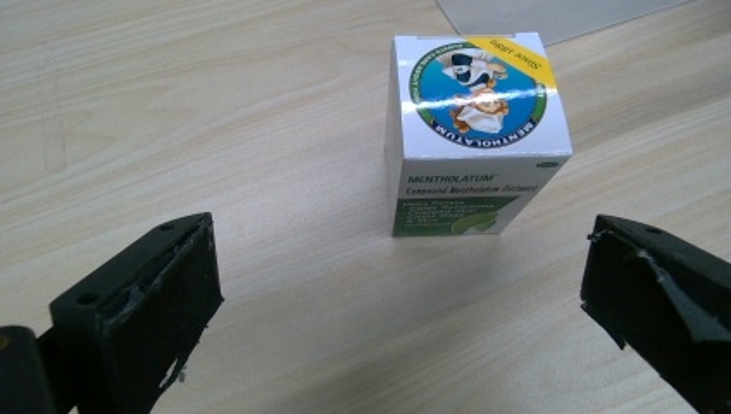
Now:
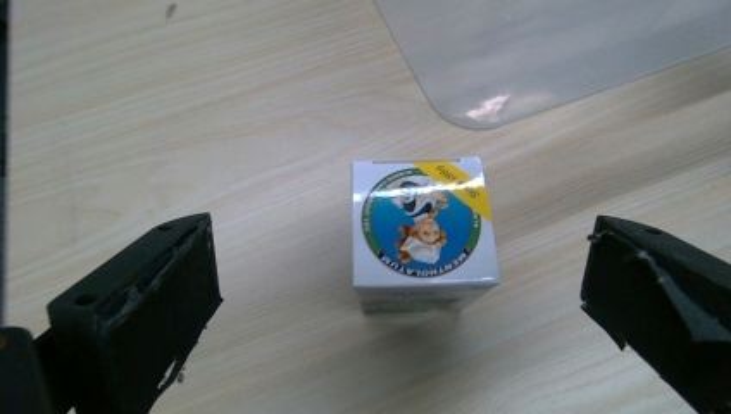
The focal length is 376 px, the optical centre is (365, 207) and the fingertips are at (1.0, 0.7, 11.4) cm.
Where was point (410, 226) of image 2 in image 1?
[466, 96]
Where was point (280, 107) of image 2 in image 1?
[294, 33]
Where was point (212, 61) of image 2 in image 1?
out of view
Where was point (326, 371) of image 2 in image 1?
[351, 298]
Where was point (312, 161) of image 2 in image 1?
[331, 85]
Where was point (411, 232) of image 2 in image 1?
[467, 101]
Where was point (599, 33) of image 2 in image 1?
out of view
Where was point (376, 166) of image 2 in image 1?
[422, 41]
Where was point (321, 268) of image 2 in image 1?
[344, 191]
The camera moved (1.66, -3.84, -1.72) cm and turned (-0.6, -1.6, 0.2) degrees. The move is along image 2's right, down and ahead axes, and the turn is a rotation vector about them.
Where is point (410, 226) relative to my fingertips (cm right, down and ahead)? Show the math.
Match in image 1: (466, 96)
Lens distortion: small
Corrected for the turn = (466, 96) rotated by (0.6, 1.6, -0.2) degrees = (477, 90)
Parallax in y = 90 − 226 = -136 px
Pixels from centre = 90 − 207 = -117 px
Depth = (focal length × move down − pixels from centre × move ahead) ÷ parallax = (376 × (-3.84) − (-117) × (-1.72)) ÷ (-136) = (-1443.84 − 201.24) ÷ (-136) = -1645.08 ÷ (-136) = 12.1 cm
Right of the camera = (x − centre x) × depth ÷ focal length = (410 − 365) × 12.1 ÷ 376 = 1.4 cm
Down from the camera = (y − centre y) × depth ÷ focal length = (226 − 207) × 12.1 ÷ 376 = 0.6 cm
Offset = (right, down, depth) − fingertips = (1.4, 0.6, 12.1) − (1.0, 0.7, 11.4) = (0.4, -0.1, 0.7) cm
Would the fingertips close on that exact spot? maybe
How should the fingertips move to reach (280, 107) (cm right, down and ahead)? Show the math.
Match in image 1: (294, 33)
Lens distortion: small
Corrected for the turn = (294, 33) rotated by (0.6, 1.6, -0.2) degrees = (304, 29)
Parallax in y = 29 − 107 = -78 px
Pixels from centre = 29 − 207 = -178 px
Depth = (focal length × move down − pixels from centre × move ahead) ÷ parallax = (376 × (-3.84) − (-178) × (-1.72)) ÷ (-78) = (-1443.84 − 306.16) ÷ (-78) = -1750 ÷ (-78) = 22.4 cm
Right of the camera = (x − centre x) × depth ÷ focal length = (280 − 365) × 22.4 ÷ 376 = -5.1 cm
Down from the camera = (y − centre y) × depth ÷ focal length = (107 − 207) × 22.4 ÷ 376 = -6.0 cm
Offset = (right, down, depth) − fingertips = (-5.1, -6.0, 22.4) − (1.0, 0.7, 11.4) = (-6.1, -6.7, 11.0) cm
Would the fingertips close on that exact spot? no
